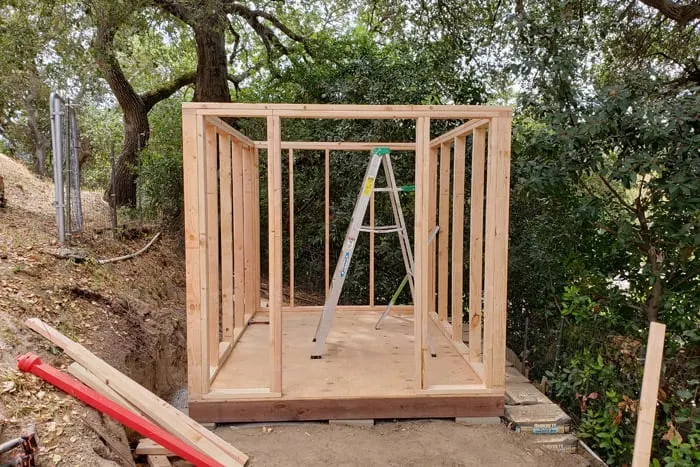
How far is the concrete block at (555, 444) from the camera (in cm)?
326.0
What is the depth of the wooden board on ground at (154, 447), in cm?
284.4
